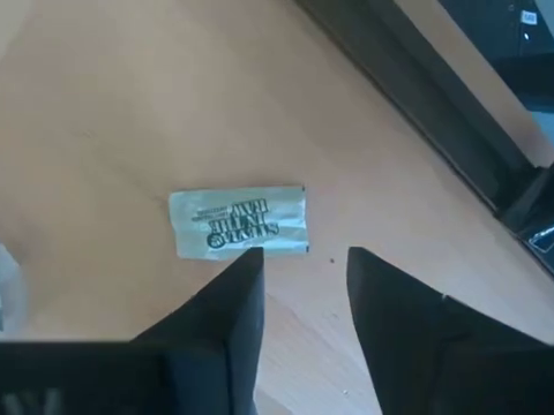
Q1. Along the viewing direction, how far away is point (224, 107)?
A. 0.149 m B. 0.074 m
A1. A

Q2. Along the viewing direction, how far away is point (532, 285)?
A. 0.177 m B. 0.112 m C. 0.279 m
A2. A

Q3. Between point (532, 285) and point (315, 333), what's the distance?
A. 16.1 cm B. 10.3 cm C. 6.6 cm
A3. B

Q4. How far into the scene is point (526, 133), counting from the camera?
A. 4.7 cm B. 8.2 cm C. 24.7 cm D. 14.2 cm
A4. D

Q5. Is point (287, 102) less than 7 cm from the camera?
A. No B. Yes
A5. A

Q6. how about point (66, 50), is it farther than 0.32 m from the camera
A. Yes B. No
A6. B

